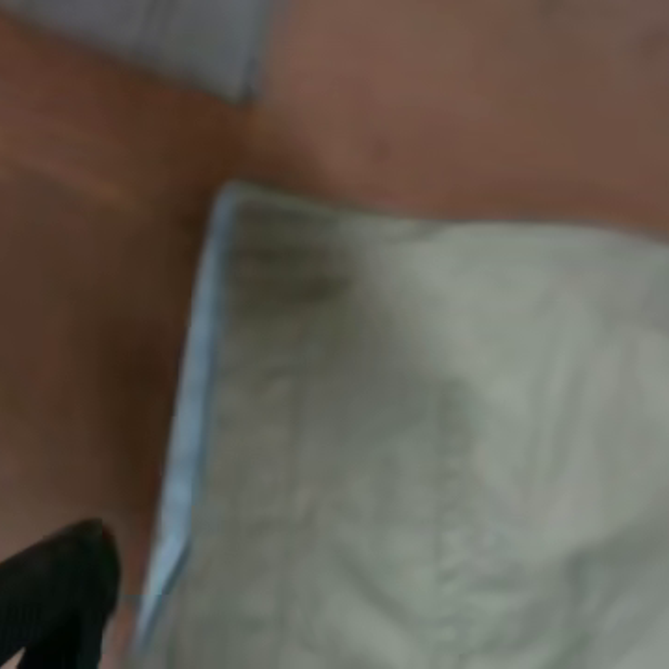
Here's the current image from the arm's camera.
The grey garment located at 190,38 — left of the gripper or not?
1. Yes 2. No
1. Yes

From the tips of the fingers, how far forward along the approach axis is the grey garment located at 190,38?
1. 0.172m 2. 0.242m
2. 0.242m

